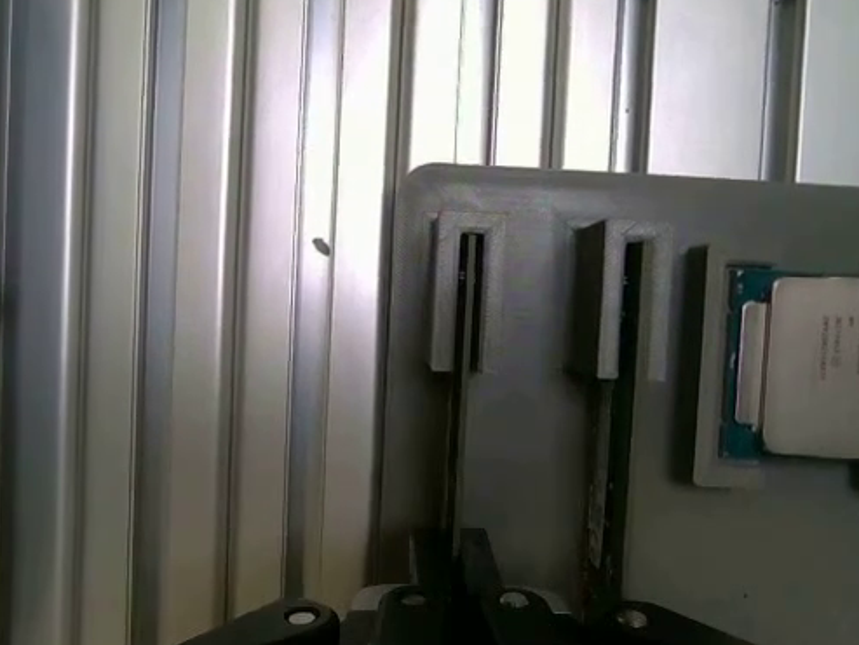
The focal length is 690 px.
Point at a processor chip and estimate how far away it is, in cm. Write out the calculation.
Pixel: (837, 365)
Opposite edges: (831, 456), (839, 277)
Size in pixels = sqrt((839 - 831)^2 + (456 - 277)^2) = 179 px
Real size: about 4.2 cm
Depth = focal length * real size / size in pixels = 690 * 4.2 / 179 = 16.2 cm
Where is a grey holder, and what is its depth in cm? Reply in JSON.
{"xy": [535, 490], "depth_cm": 17.2}
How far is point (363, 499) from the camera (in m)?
0.177
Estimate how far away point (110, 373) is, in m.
0.175
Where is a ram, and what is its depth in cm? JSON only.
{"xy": [455, 386], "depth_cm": 16.0}
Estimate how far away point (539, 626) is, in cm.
9.9
